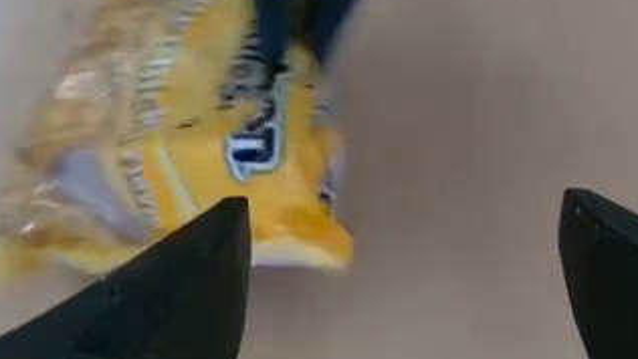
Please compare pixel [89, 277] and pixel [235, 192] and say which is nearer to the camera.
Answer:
Pixel [235, 192].
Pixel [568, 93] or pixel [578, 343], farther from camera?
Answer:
Pixel [568, 93].
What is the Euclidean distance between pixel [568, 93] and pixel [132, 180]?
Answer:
14.4 cm.
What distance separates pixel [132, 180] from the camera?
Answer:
17.8 cm.
